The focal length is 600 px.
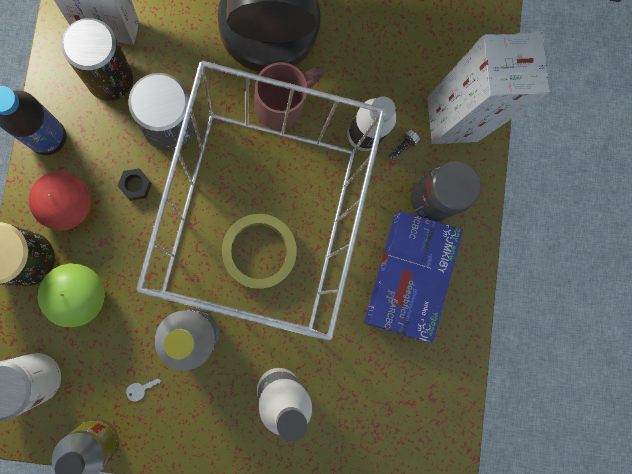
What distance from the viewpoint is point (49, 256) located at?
30.21 inches

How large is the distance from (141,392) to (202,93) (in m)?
0.423

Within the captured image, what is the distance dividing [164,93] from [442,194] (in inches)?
14.48

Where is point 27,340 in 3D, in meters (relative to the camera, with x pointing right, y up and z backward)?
(-0.387, -0.139, -0.778)

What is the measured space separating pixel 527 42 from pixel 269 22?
0.976 ft

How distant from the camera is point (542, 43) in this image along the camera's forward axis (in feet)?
2.244

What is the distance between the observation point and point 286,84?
0.656m

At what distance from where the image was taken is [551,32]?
76.15 inches

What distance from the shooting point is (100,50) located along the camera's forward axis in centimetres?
70.9

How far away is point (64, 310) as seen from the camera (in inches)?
28.32

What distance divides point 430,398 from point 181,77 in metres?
0.569

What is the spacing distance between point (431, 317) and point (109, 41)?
1.772 feet

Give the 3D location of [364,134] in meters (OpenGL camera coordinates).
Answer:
(0.061, 0.130, -0.763)

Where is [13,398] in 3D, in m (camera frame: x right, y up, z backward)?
(-0.342, -0.183, -0.655)

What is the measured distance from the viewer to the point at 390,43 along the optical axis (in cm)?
88.3

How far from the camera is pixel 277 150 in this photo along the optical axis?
0.846 meters

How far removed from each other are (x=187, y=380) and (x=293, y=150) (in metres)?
0.351

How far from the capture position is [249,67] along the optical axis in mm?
844
